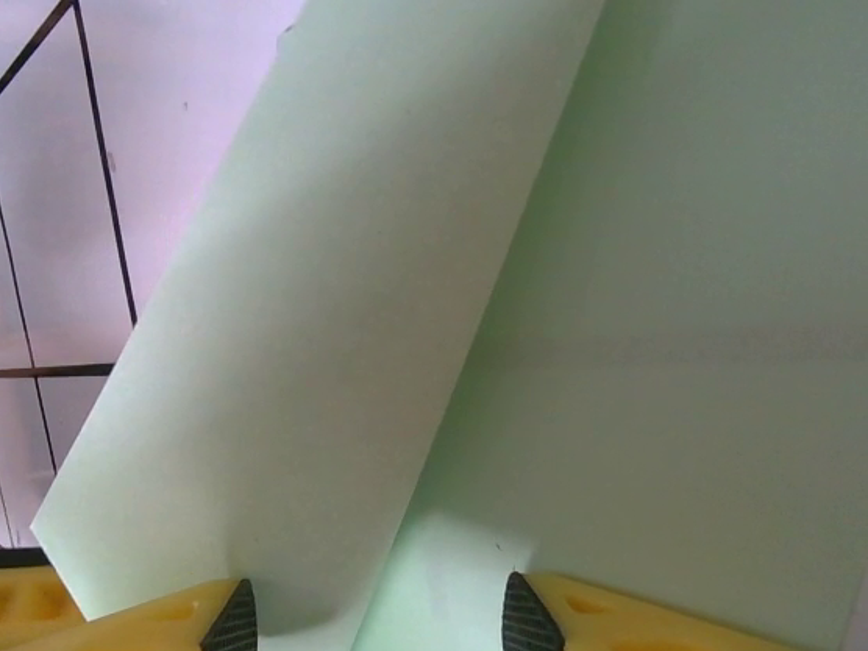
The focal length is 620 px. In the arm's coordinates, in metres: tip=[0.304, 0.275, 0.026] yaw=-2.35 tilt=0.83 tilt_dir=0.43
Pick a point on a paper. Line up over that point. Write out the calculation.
Paper: pixel (618, 313)
Going straight down, the gripper lands at: (451, 569)
Error right in the image ≈ 0.026 m
Error up in the image ≈ 0.044 m
Image right, in the arm's axes = (cos(yaw), sin(yaw)) = (cos(-2.35), sin(-2.35)) = (-0.703, -0.711)
Image up, in the arm's axes = (-sin(yaw), cos(yaw)) = (0.711, -0.703)
Move = error right × image right + error up × image up = 0.026 × (-0.703, -0.711) + 0.044 × (0.711, -0.703) = (0.013, -0.049) m
Goal = tip + move = (0.304, 0.275) + (0.013, -0.049) = (0.317, 0.226) m
Length of the move = √(0.013² + (-0.049)²) = 0.051 m
Lined up to begin with (within 0.02 m)? 0.051 ≥ 0.02, so no
